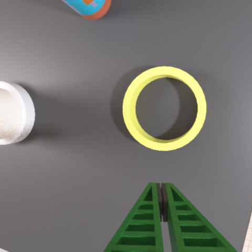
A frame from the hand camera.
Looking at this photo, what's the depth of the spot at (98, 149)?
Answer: 294 millimeters.
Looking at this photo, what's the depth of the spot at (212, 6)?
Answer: 235 millimeters.
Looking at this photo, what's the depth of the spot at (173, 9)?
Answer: 248 millimeters.
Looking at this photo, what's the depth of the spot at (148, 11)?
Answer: 258 millimeters.
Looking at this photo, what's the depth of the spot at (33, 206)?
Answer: 336 millimeters.
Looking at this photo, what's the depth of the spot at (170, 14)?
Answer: 250 millimeters.
